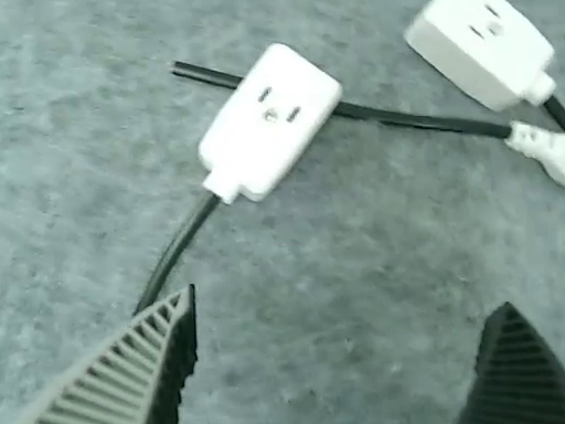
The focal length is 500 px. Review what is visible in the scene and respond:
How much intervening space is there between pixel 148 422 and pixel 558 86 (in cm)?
15.0

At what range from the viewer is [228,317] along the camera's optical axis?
0.140 metres

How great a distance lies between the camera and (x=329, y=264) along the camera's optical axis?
146 mm

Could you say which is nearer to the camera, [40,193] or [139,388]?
[139,388]

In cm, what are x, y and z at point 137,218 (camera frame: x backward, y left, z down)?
(-13.8, 4.1, 0.2)

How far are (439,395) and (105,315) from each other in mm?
98

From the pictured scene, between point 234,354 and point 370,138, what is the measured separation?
0.242 ft

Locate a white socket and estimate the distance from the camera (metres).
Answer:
[268,122], 0.136 metres

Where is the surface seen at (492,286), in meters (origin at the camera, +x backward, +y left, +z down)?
(-0.154, -0.062, 0.022)

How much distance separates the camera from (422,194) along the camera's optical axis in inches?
5.96

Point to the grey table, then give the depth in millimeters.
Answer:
[35,168], 135 millimeters

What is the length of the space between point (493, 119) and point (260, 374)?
0.337 feet

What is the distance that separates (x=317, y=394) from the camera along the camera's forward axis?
0.143 m

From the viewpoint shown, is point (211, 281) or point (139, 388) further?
point (211, 281)

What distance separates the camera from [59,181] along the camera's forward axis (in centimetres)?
13.6

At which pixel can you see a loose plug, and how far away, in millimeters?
(564, 161), 155 millimeters

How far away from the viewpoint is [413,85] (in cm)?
15.4

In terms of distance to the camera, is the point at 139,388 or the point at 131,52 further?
the point at 131,52

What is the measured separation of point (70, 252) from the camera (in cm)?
13.5

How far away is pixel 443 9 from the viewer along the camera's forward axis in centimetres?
14.7
